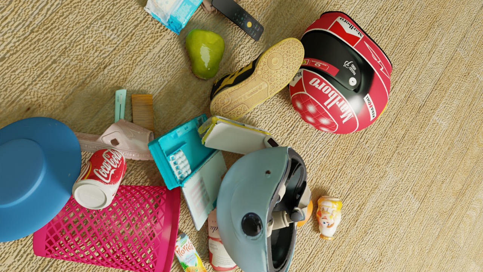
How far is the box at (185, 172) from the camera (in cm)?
69.7
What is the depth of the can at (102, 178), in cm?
59.0
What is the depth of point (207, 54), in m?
0.752
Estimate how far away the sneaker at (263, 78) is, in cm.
76.9
